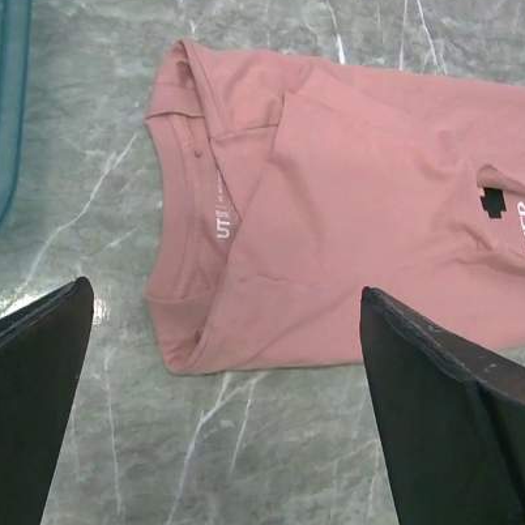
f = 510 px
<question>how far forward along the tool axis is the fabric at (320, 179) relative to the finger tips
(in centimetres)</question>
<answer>20.4 cm</answer>
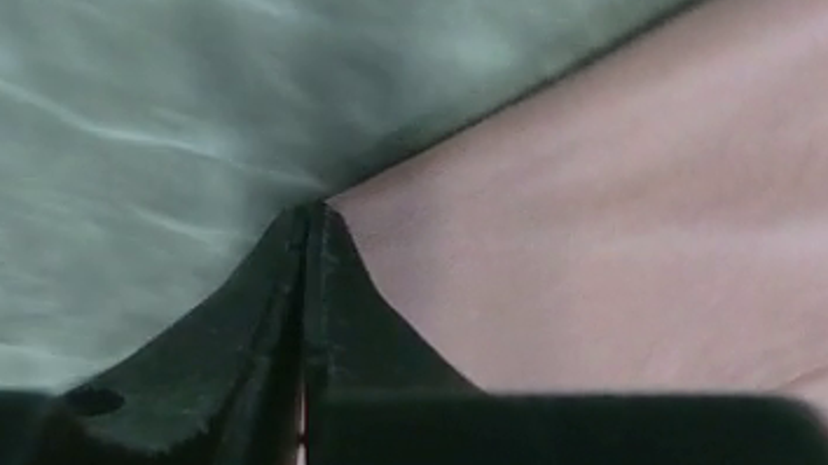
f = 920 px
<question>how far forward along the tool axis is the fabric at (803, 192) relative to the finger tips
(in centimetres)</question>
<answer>0.8 cm</answer>
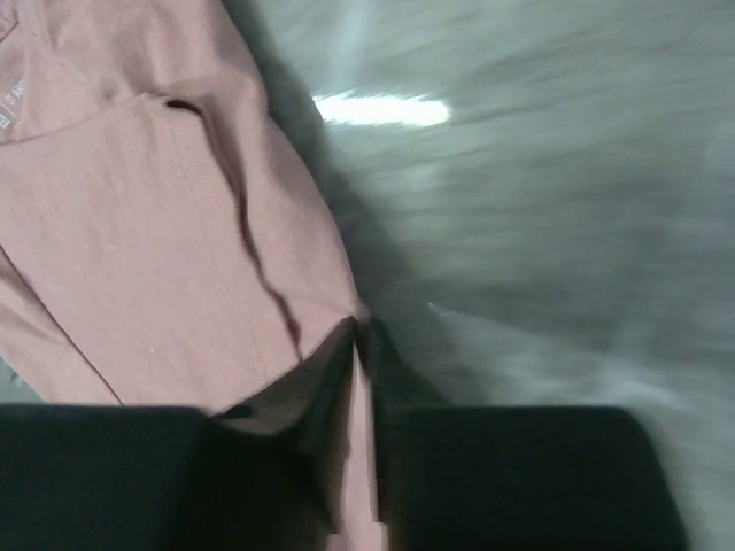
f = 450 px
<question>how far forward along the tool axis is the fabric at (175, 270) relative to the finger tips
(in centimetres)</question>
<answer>4.5 cm</answer>
